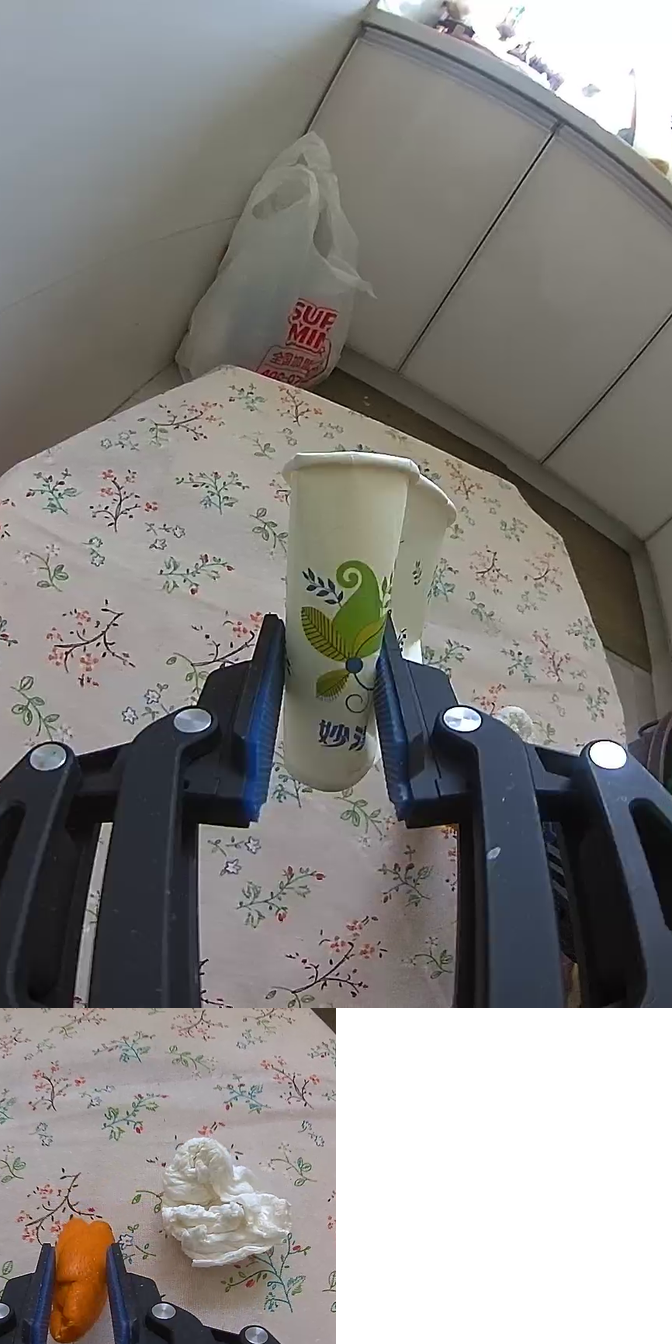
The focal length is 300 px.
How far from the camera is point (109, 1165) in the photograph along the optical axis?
0.652 feet

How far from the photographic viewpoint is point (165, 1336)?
0.241 ft

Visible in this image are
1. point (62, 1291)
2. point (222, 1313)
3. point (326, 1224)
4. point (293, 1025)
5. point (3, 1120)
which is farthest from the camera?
point (293, 1025)

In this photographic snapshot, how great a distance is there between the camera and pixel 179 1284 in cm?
16.2

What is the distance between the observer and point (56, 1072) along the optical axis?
0.246 m

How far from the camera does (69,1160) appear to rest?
0.202 metres

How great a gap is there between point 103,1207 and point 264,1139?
0.118 meters

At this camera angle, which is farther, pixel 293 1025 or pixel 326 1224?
pixel 293 1025

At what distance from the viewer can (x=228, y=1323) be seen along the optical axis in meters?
0.152

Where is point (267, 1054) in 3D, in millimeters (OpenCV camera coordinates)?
(95, -106, 249)

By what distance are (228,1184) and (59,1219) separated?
0.104 metres

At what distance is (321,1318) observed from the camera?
0.492ft

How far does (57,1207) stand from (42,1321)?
0.121 m

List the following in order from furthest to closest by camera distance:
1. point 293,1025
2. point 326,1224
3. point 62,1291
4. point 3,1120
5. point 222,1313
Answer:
1. point 293,1025
2. point 3,1120
3. point 326,1224
4. point 222,1313
5. point 62,1291

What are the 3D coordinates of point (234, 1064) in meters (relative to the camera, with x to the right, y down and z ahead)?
(0.060, -0.092, 0.242)

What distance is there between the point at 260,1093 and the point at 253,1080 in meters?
0.014

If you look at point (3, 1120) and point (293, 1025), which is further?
point (293, 1025)

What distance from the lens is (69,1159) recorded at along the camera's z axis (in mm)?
202

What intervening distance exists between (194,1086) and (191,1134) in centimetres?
4.5

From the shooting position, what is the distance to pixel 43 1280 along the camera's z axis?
0.088 meters

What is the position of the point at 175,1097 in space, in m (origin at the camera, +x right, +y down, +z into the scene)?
(0.007, -0.058, 0.224)
